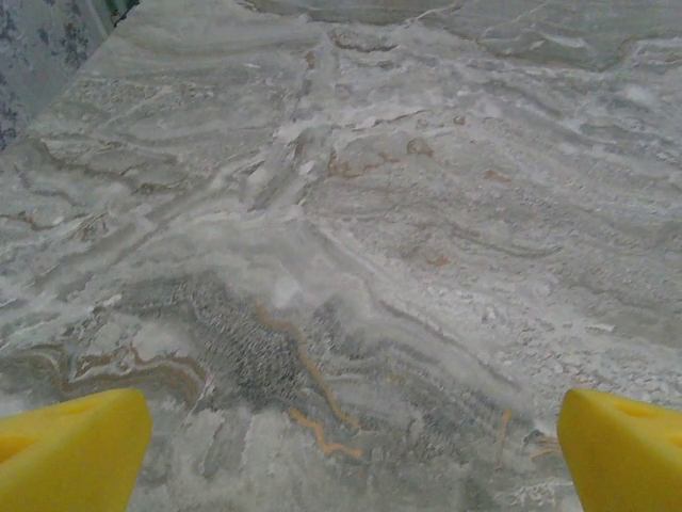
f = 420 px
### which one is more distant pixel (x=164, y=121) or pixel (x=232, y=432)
That would be pixel (x=164, y=121).

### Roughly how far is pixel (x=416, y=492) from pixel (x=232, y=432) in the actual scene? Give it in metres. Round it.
Roughly 0.06m in a straight line.

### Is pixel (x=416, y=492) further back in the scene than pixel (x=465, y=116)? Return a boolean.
False

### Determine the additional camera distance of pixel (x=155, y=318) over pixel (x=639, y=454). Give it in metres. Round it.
Something like 0.10m.

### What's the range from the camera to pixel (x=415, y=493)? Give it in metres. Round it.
That's 0.13m.

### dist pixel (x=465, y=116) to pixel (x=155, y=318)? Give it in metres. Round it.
I'd say 0.19m.

